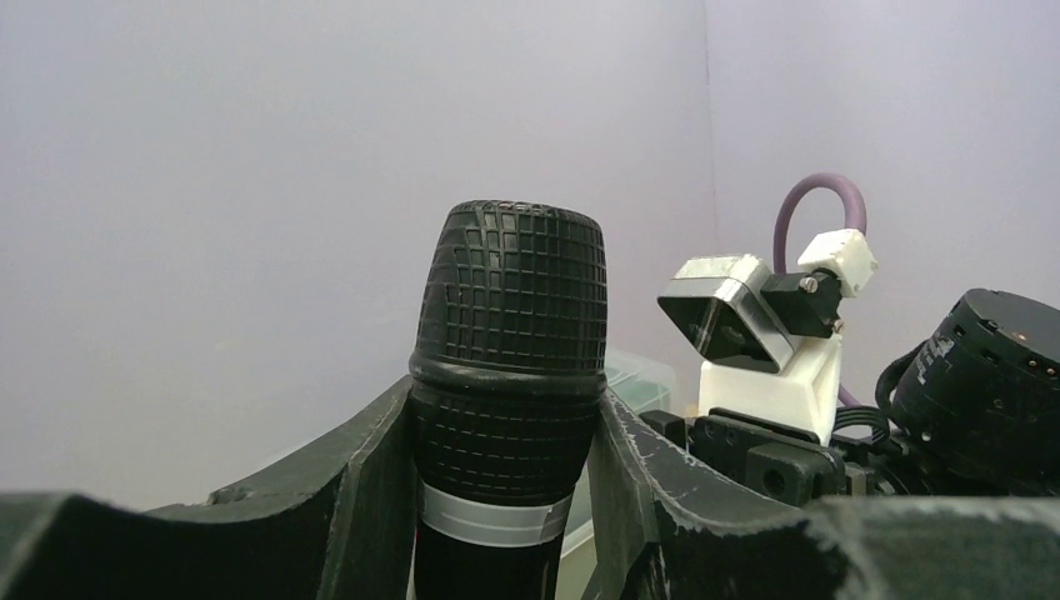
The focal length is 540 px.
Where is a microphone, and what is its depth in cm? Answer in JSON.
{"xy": [505, 363], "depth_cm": 9.2}
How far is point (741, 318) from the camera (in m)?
0.189
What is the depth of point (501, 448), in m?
0.095
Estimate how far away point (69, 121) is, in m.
0.484
